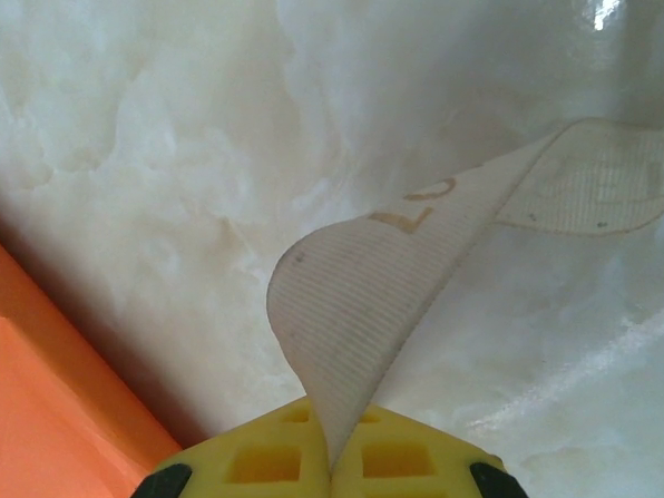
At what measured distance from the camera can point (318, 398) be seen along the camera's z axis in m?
0.067

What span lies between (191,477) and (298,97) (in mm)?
89

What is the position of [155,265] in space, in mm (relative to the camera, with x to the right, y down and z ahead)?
(-62, 6, 153)

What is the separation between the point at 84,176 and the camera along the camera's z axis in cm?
14.7

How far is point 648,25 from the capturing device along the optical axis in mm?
85

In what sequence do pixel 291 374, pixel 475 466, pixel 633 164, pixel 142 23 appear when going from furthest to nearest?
pixel 291 374, pixel 142 23, pixel 633 164, pixel 475 466

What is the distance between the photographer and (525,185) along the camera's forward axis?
0.335 ft

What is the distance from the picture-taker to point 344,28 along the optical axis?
0.102 m

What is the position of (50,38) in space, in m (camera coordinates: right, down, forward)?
(-0.085, -0.064, 0.130)

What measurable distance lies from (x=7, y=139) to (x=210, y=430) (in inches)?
5.24

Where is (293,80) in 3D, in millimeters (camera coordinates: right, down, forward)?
(-10, -43, 111)

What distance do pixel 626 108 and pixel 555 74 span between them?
0.052 feet

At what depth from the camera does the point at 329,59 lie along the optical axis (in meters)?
0.106

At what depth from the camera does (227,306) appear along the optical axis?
0.150 m

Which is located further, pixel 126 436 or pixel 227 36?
pixel 126 436

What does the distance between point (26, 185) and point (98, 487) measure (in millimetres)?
115

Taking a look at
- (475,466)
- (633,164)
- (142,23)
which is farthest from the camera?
(142,23)

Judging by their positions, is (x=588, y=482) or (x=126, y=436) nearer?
(x=588, y=482)

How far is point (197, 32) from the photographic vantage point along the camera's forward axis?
0.114m

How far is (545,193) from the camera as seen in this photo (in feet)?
0.333

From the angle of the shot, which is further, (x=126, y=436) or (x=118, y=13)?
(x=126, y=436)

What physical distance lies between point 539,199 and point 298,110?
2.49 inches

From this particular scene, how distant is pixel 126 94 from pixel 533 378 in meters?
0.144
